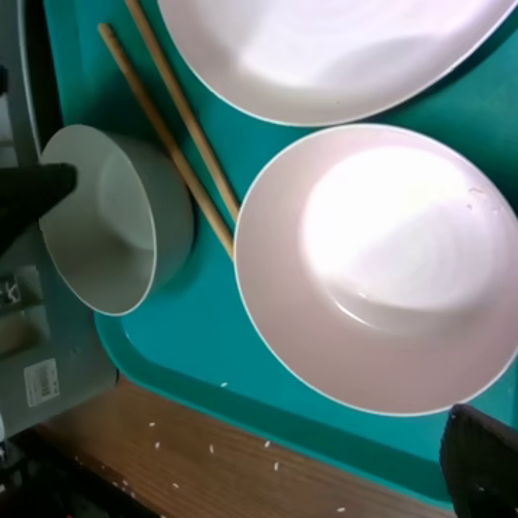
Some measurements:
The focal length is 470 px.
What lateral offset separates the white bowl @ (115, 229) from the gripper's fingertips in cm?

7.6 cm left.

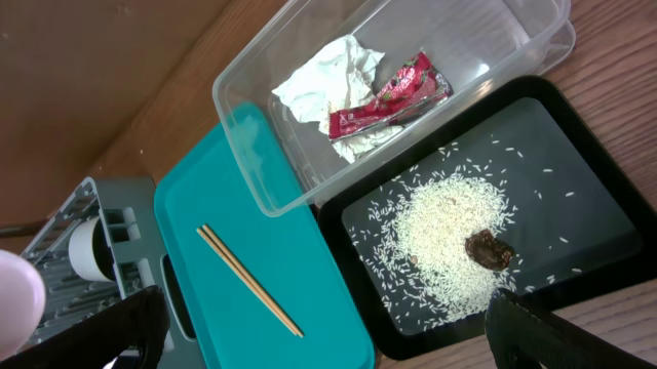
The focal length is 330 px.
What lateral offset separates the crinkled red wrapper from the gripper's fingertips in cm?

9.4 cm right.

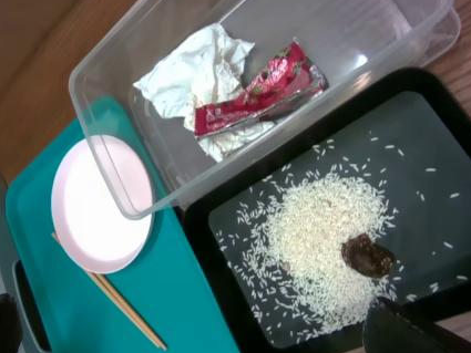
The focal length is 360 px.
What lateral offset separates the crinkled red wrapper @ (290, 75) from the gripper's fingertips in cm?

9.6 cm right.

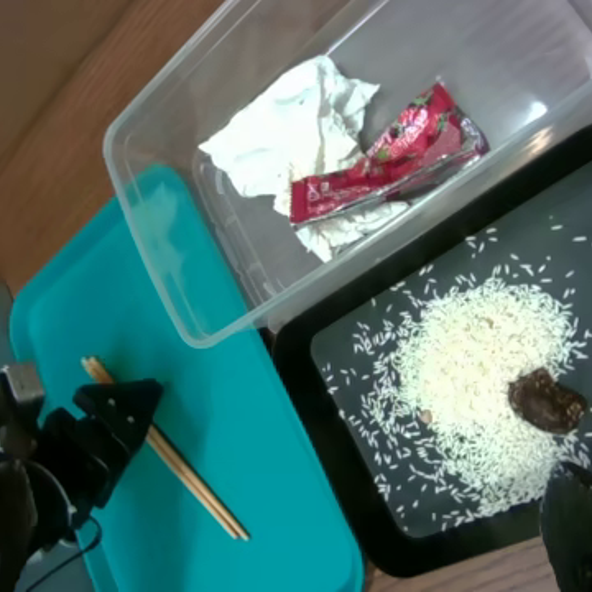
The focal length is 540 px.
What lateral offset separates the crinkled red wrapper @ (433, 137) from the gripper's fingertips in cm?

9.6 cm right.

